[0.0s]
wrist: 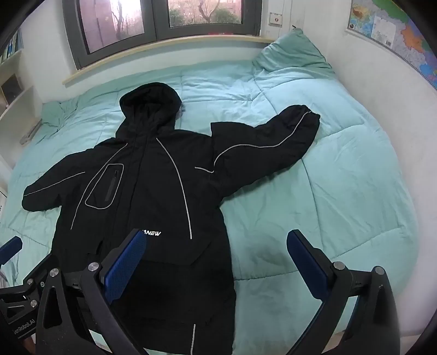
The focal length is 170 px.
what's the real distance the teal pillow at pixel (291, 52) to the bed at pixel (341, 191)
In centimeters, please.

70.3 cm.

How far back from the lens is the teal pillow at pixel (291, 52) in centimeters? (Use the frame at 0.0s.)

58.5 cm.

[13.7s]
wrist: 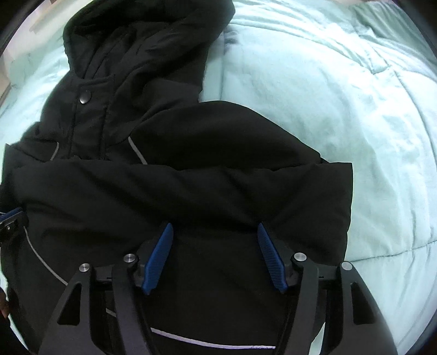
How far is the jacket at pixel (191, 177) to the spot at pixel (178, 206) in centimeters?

1.9 cm.

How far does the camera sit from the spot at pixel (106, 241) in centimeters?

8.9 cm.

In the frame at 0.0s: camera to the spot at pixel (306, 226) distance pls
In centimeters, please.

37.9 cm.

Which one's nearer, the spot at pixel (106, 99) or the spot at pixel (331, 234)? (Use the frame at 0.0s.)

The spot at pixel (331, 234).

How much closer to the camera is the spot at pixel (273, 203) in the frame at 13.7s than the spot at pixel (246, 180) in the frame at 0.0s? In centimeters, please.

27.5 cm.

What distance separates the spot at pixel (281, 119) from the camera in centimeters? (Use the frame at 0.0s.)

51.5 cm.

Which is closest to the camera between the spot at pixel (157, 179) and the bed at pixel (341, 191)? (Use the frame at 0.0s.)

The bed at pixel (341, 191).

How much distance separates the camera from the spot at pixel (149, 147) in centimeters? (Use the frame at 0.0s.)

53.3 cm.

